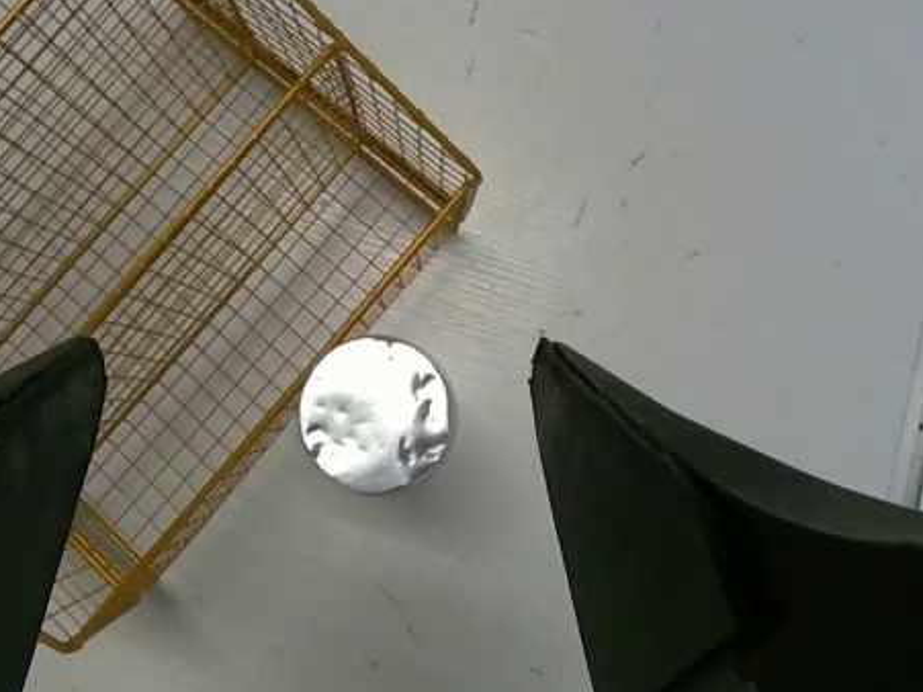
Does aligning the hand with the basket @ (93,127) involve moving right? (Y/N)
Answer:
N
